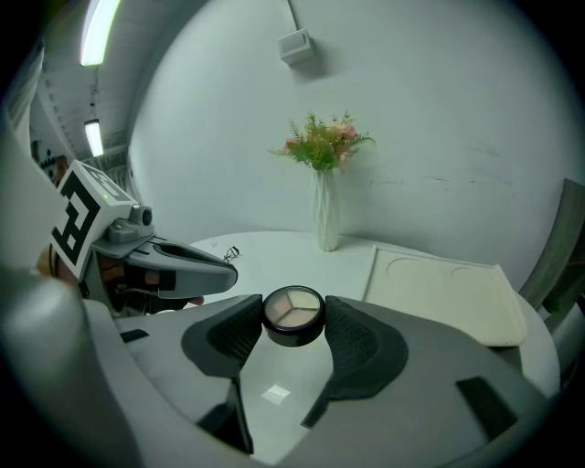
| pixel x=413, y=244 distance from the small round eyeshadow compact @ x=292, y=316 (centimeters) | 43.0 |
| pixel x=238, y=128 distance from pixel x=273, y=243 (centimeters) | 43.8 |
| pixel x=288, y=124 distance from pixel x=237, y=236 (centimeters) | 45.0 |
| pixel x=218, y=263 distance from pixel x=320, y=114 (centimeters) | 40.9 |
